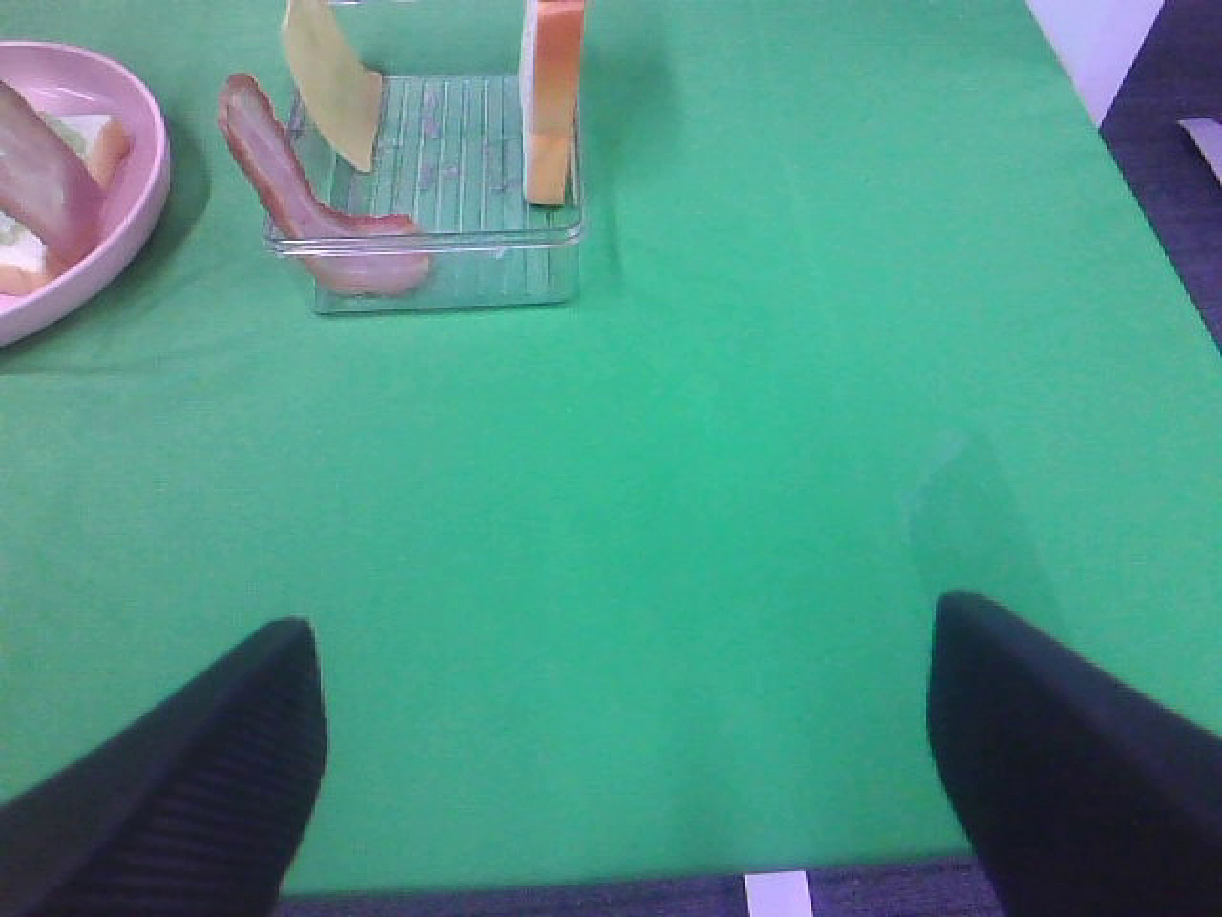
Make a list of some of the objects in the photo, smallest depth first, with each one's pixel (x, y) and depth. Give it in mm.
1. beige food piece: [552, 29]; 387 mm
2. beige food piece: [102, 142]; 473 mm
3. beige food piece: [340, 96]; 480 mm
4. pink bowl: [56, 79]; 505 mm

